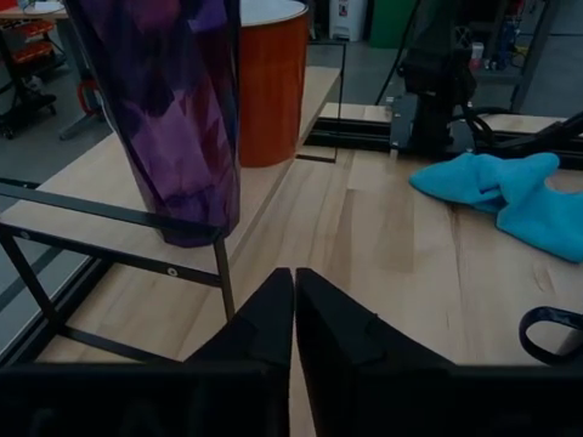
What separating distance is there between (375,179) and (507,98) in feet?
9.40

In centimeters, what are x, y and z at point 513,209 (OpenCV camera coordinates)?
(26.5, -1.1, 48.8)

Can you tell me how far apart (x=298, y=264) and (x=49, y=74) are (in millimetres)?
4115

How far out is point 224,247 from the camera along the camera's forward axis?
23.4 cm

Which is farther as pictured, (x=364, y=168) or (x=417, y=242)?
(x=364, y=168)

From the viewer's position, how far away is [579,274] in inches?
17.29

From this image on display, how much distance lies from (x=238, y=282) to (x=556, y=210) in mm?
388

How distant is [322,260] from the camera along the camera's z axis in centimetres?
45.8

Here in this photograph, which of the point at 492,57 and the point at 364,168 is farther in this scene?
the point at 492,57

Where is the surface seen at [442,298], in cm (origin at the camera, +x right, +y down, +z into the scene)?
(15.5, 8.2, 41.4)

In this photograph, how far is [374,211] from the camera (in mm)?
528

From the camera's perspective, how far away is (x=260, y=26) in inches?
10.22

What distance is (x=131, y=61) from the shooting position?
0.569ft

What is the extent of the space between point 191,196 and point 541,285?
384 millimetres

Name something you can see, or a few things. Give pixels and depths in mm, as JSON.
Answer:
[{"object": "tumbler", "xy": [170, 109], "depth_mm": 192}]

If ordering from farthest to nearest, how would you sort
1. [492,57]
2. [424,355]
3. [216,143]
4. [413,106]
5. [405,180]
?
[492,57] > [413,106] > [405,180] > [216,143] > [424,355]

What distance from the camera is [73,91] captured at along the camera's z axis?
322.9 cm

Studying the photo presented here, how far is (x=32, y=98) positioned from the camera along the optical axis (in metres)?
2.83
